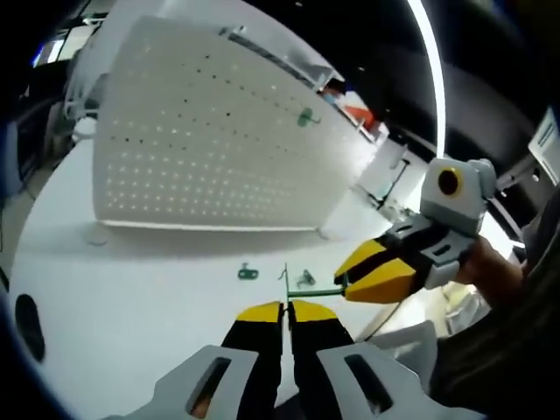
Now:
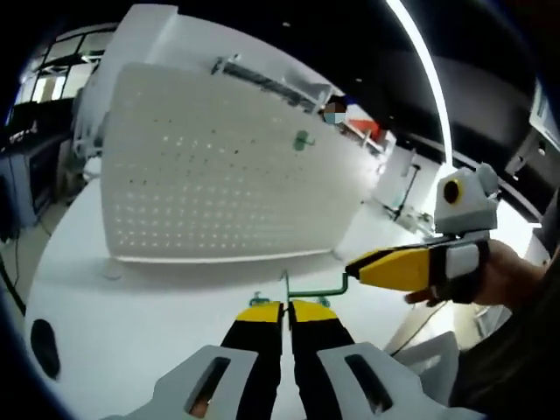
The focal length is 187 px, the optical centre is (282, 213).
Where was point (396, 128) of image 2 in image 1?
[390, 121]
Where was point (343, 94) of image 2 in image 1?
[343, 79]
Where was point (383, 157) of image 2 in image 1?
[374, 146]
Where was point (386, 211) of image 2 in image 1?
[370, 199]
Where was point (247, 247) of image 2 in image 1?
[236, 217]
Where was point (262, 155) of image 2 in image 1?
[264, 125]
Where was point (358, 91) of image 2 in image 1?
[358, 79]
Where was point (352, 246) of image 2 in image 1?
[335, 227]
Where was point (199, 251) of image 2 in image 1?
[189, 218]
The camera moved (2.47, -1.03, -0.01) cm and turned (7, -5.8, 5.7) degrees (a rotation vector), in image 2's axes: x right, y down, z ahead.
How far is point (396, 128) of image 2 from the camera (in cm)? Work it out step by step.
In image 1: (390, 121)
Lens distortion: too large to triangulate
Depth by eye ≈ 373.1 cm
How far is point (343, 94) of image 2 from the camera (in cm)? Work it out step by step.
In image 1: (343, 79)
Lens distortion: too large to triangulate
Depth by eye ≈ 315.1 cm
